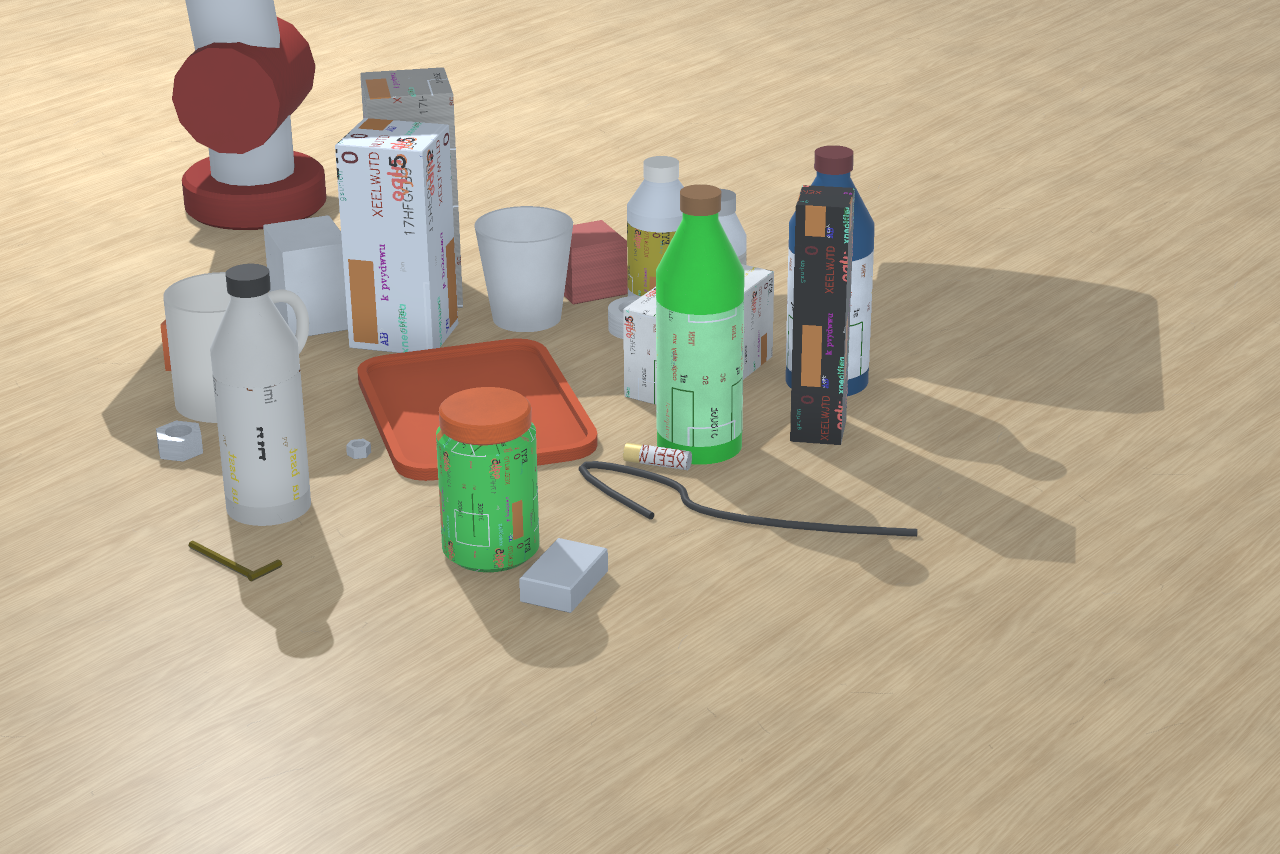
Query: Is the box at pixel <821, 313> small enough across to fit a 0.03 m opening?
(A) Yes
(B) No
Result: (B)
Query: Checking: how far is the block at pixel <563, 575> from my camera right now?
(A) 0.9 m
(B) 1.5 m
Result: (B)
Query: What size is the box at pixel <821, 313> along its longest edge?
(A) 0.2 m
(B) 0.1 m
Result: (A)
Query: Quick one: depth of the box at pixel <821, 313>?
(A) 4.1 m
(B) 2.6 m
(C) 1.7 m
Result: (C)
